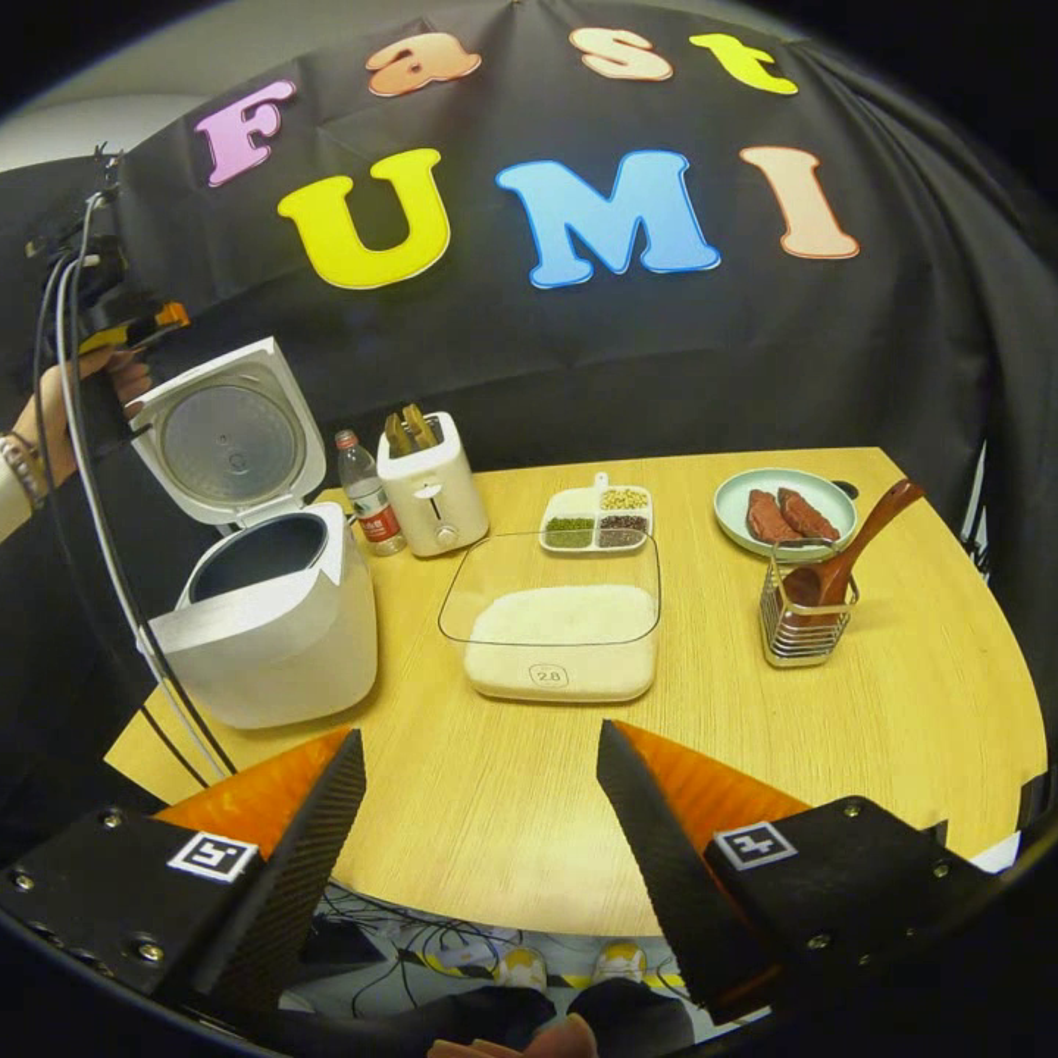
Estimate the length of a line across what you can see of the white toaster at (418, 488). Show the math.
Physical size ≈ 11.5 cm
Edges: (389, 499), (471, 471)
Apparent size = sqrt((471 - 389)^2 + (499 - 471)^2) = 87 px
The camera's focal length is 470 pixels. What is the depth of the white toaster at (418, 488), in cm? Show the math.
Depth = focal length * physical size / apparent size = 470 * 11.5 / 87 = 62.1 cm
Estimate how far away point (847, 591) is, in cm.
30.5
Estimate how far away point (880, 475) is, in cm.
52.8
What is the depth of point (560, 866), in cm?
26.9
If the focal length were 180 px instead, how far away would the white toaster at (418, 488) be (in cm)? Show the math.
Depth = focal length * physical size / apparent size = 180 * 11.5 / 87 = 23.8 cm
